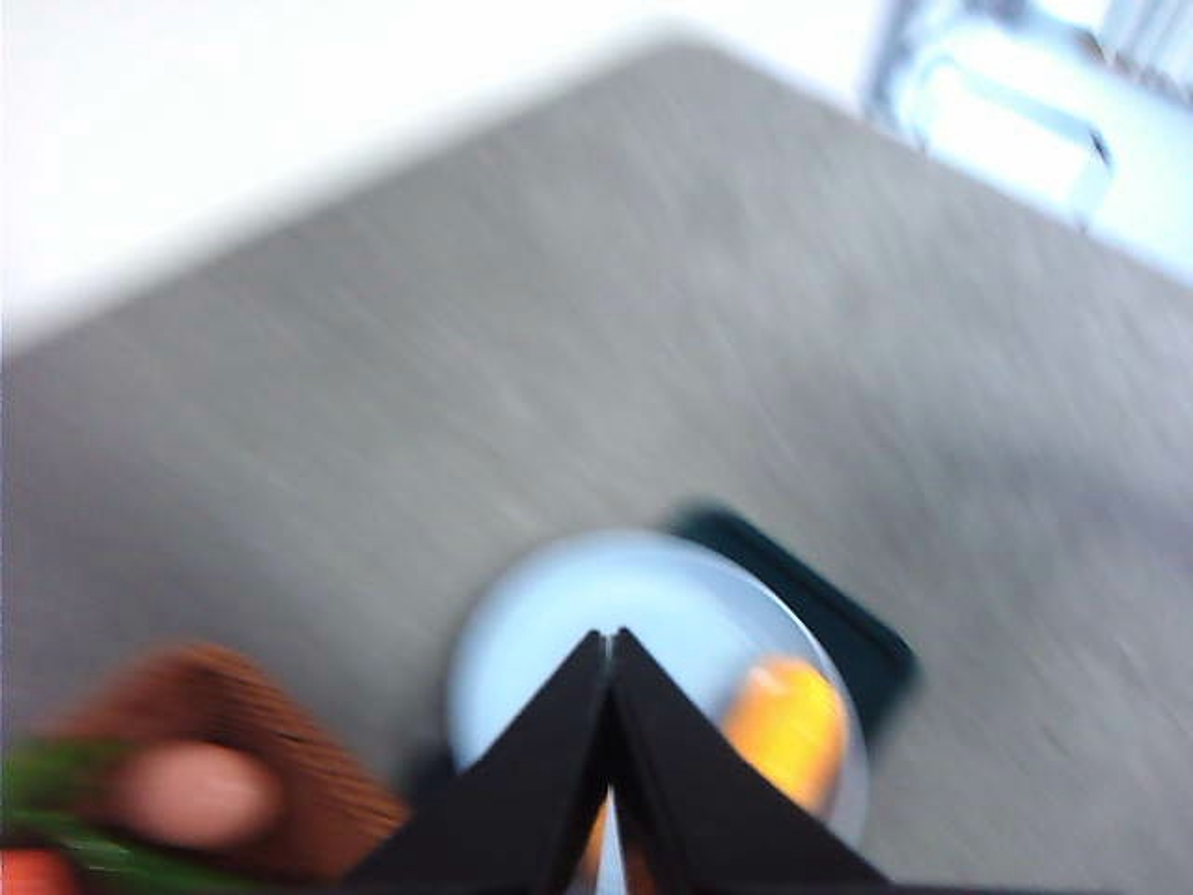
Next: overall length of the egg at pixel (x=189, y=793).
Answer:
7.2 centimeters
